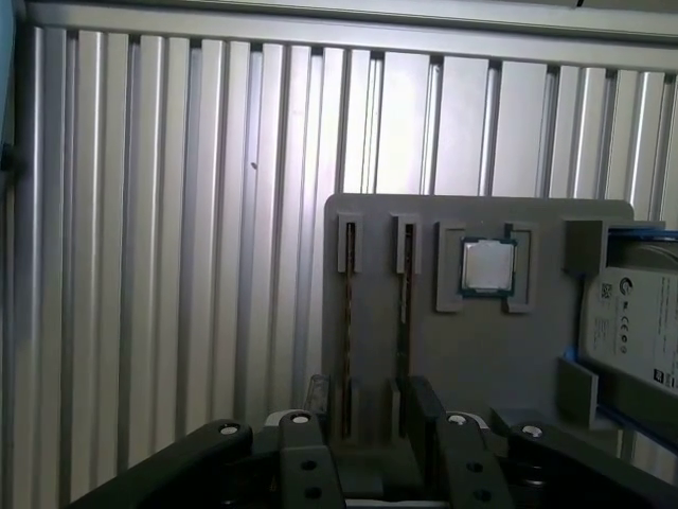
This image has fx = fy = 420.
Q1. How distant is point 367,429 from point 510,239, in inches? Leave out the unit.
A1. 6.2

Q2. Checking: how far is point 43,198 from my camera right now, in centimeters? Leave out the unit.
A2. 27.8

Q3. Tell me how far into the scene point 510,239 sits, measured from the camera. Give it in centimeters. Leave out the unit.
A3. 26.6

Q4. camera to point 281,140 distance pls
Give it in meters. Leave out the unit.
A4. 0.277

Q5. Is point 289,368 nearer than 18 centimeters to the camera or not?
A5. No

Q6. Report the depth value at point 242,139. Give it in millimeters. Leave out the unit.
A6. 277

